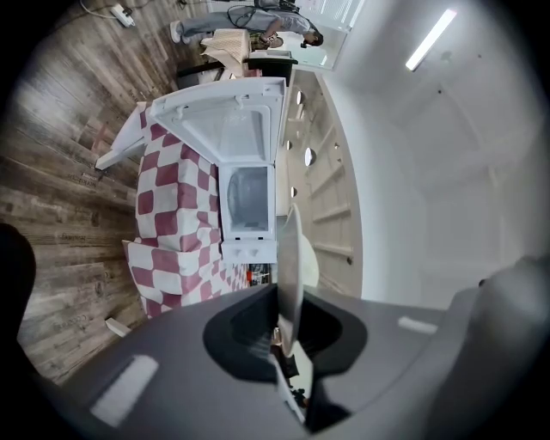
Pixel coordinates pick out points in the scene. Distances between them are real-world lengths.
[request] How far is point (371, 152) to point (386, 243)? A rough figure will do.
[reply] 1.4 meters.
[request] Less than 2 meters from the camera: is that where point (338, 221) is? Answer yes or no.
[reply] No.
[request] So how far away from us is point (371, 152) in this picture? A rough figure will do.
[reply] 1.7 meters.
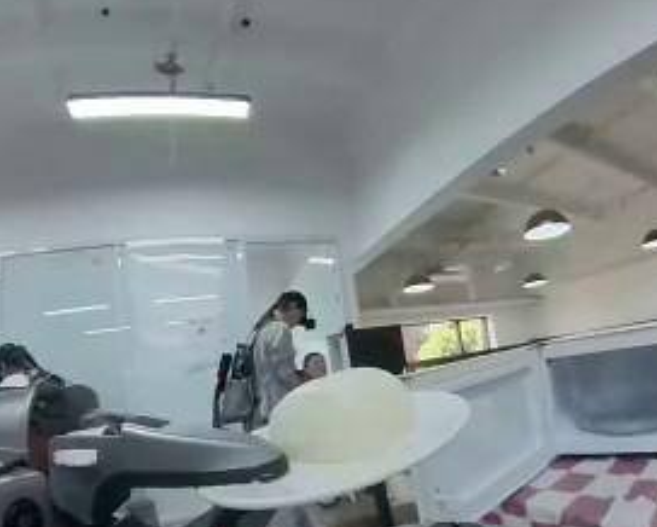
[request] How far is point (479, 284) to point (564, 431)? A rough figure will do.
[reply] 5.4 meters.
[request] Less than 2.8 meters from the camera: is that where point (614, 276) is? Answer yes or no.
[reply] No.
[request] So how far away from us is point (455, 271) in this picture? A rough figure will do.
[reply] 5.7 meters.
